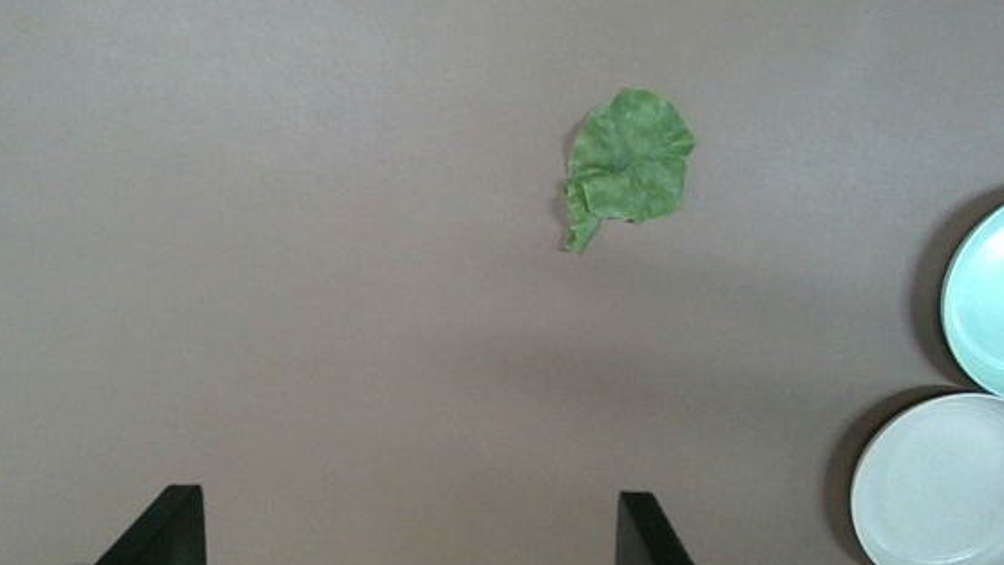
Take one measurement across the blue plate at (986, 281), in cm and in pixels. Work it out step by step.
Actual size ≈ 15.4 cm
Edges: (985, 218), (985, 388)
Size in the image = 388 − 218 = 170 px
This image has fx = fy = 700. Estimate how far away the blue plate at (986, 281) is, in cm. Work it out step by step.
Depth = focal length × actual size / size in the image = 700 × 15.4 / 170 = 63.4 cm
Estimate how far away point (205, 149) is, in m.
0.618
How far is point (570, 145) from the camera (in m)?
0.619
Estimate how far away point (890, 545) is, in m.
0.663
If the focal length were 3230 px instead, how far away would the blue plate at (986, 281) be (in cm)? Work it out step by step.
Depth = focal length × actual size / size in the image = 3230 × 15.4 / 170 = 292.6 cm
